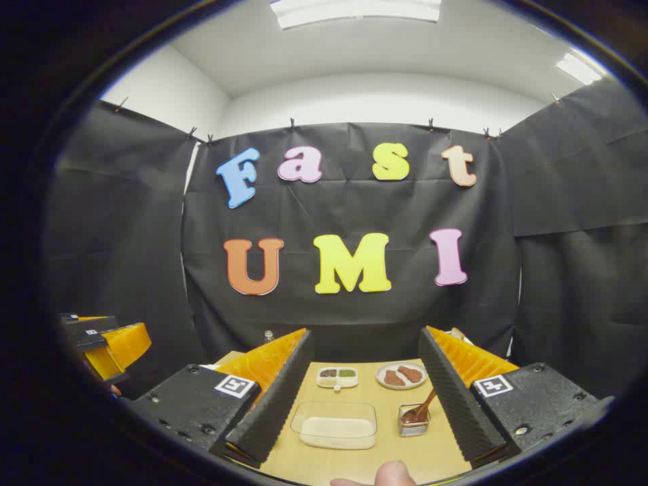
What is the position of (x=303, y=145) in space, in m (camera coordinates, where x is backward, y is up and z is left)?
(-1.151, 0.642, 0.144)

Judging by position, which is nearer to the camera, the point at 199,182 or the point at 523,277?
the point at 523,277

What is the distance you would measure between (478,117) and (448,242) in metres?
1.519

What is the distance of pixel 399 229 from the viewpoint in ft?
3.323

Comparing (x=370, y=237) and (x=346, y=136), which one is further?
(x=346, y=136)

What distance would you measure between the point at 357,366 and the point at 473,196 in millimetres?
1163

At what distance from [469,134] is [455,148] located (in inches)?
10.18

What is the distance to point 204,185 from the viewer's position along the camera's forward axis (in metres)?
1.122

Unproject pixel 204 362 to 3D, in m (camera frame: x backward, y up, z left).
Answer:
(-0.955, -0.780, 0.762)

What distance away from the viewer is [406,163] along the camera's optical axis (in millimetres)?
1073

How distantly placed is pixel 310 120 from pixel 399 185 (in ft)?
2.720

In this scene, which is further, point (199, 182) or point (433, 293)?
point (199, 182)

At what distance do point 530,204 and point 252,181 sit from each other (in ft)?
5.039

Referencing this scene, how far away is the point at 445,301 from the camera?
895 mm

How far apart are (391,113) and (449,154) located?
0.641 m

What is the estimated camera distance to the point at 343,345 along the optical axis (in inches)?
36.89

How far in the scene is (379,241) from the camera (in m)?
1.018

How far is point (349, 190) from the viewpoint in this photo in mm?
1083

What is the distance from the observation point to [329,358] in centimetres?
93.3

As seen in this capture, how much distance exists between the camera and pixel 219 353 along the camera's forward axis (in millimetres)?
998

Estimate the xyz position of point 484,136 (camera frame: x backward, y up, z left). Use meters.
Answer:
(-1.047, 0.903, -1.090)
